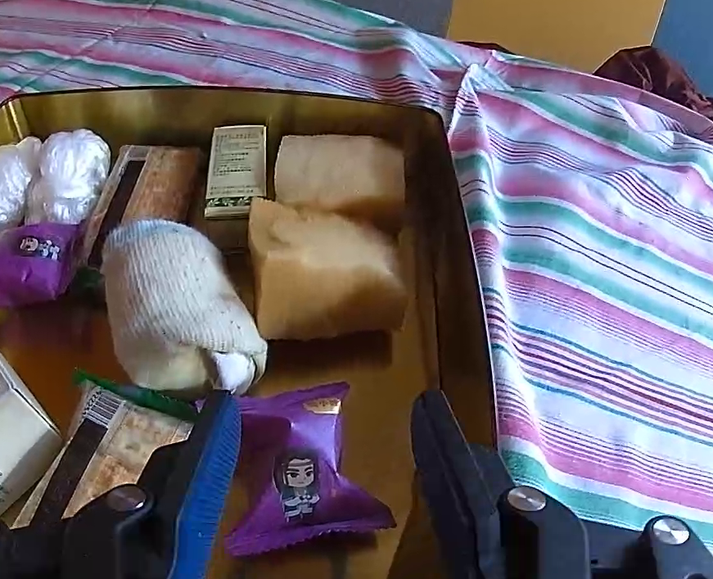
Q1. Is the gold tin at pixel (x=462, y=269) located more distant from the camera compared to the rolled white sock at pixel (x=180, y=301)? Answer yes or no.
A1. yes

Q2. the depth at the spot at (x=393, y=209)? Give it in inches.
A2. 9.4

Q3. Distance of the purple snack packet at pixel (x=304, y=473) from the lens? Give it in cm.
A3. 15.1

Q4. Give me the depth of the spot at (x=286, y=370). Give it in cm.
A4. 21.8

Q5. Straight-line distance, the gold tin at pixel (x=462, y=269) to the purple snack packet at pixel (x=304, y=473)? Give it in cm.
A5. 10.6

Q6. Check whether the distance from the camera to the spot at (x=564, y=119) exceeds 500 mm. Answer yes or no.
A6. no

